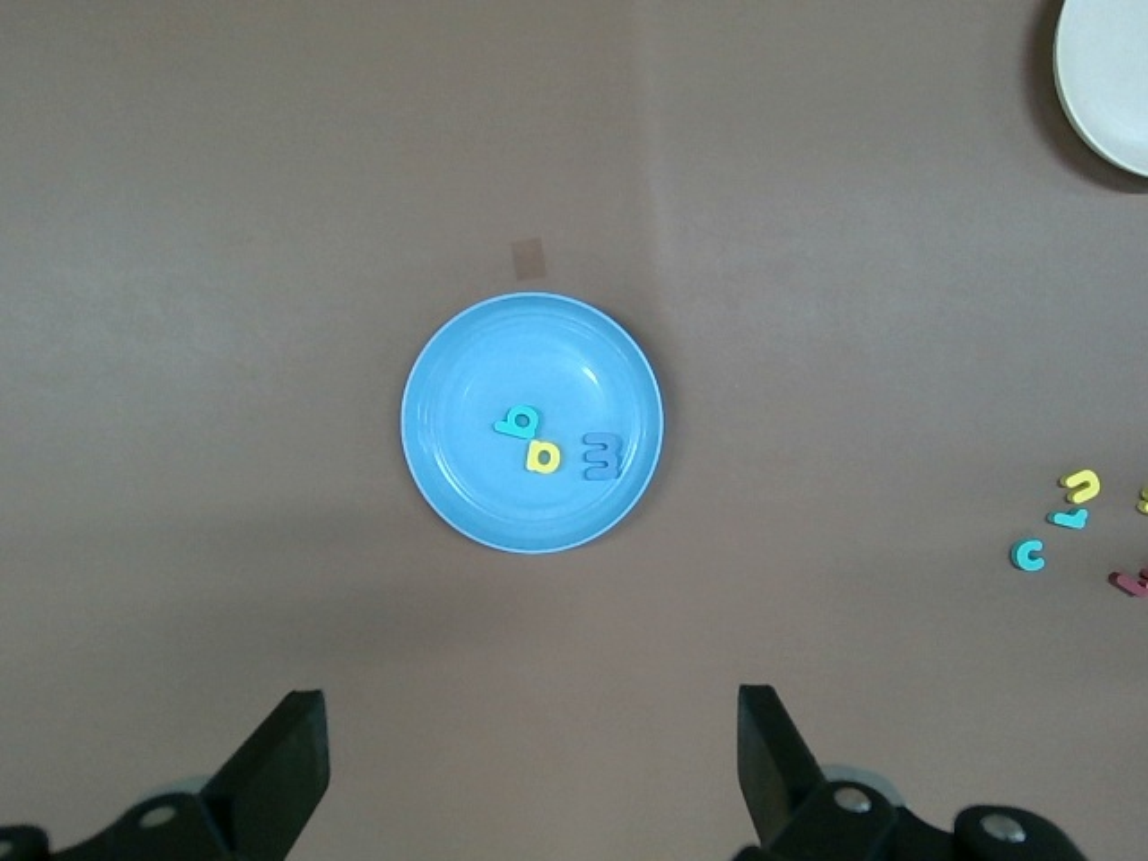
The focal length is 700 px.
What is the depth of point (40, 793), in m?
0.574
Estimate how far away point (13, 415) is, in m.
0.549
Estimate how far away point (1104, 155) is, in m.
0.519
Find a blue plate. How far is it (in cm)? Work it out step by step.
Location: (531, 402)
Endpoints: (439, 515), (625, 330)
Span in pixels = √((625 − 439)² + (515 − 330)²) = 262 px
Actual span ≈ 20.0 cm
Depth = focal length × actual span ÷ span in pixels = 700 × 20.0 ÷ 262 = 53.4 cm
